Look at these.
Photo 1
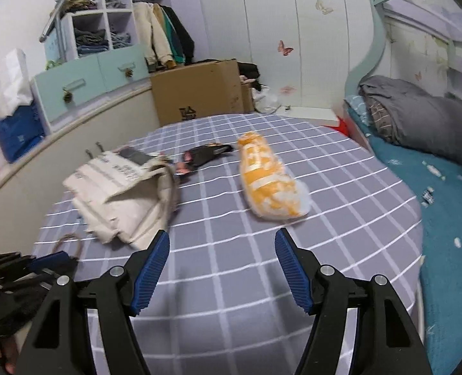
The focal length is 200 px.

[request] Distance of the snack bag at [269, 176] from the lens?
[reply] Approximately 7.6 inches.
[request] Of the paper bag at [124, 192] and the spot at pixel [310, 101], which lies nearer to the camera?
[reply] The paper bag at [124, 192].
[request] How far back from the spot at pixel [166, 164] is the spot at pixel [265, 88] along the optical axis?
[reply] Approximately 45.5 inches.
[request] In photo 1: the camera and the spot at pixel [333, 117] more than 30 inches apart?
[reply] Yes.
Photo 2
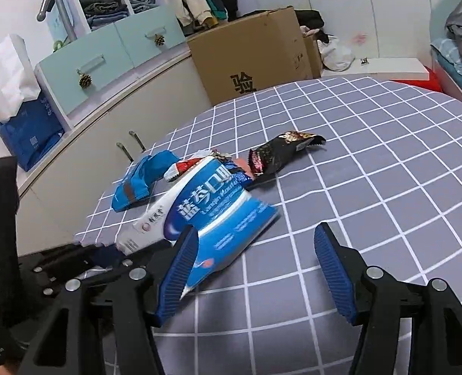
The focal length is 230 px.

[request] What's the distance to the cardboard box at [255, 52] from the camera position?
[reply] Approximately 32.9 inches.
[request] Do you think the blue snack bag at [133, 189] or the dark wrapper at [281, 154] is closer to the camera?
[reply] The dark wrapper.
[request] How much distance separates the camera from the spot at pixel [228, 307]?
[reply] Approximately 5.8 inches.
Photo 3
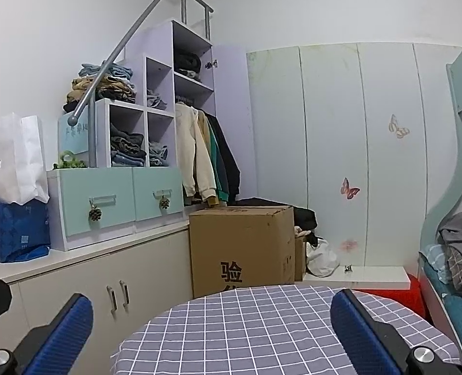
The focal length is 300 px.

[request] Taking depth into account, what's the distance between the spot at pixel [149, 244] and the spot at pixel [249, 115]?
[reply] Approximately 44.9 inches.
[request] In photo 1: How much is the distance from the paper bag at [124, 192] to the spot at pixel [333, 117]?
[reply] Approximately 56.7 inches.
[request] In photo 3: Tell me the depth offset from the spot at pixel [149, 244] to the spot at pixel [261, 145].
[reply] Approximately 31.7 inches.
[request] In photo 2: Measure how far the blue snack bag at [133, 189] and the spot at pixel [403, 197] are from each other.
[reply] Approximately 10.8 inches.
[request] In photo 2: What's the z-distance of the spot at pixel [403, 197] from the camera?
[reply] Approximately 5.8 inches.
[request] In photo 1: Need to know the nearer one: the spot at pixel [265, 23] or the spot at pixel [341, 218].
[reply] The spot at pixel [341, 218].
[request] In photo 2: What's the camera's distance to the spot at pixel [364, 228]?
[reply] Approximately 5.8 inches.
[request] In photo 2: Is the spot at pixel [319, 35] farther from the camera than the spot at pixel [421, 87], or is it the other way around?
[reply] The spot at pixel [319, 35].
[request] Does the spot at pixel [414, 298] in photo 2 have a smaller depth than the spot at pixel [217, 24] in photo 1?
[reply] Yes.
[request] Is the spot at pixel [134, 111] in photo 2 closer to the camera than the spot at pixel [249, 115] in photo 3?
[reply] Yes.
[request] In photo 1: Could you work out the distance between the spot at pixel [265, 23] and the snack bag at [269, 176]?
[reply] Approximately 61.5 inches.
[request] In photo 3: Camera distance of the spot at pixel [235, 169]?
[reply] Approximately 72.0 inches.
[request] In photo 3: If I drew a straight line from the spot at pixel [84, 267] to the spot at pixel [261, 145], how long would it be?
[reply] Approximately 56.3 inches.
